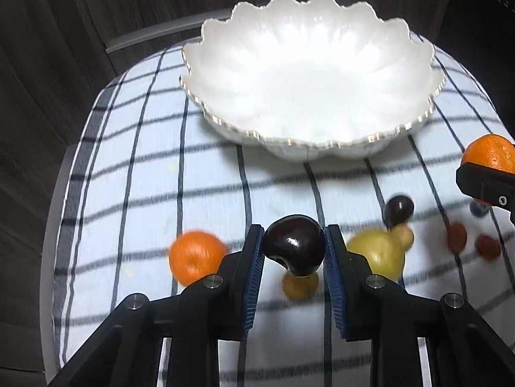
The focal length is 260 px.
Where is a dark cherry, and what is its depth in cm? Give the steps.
Location: (295, 240)
Edge pixels: (270, 225), (323, 259)
Size in pixels = sqrt((323 - 270)^2 + (259 - 225)^2) = 63 px
Actual size: about 2.8 cm
Depth = focal length * actual size / size in pixels = 260 * 2.8 / 63 = 11.6 cm
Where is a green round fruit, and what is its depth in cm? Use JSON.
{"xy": [383, 252], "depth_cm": 15.9}
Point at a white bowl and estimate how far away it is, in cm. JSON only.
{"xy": [317, 77], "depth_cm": 31.2}
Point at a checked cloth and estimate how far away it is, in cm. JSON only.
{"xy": [152, 174], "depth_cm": 23.6}
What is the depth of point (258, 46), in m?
0.329
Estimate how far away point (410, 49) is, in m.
0.282
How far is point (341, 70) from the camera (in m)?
0.321
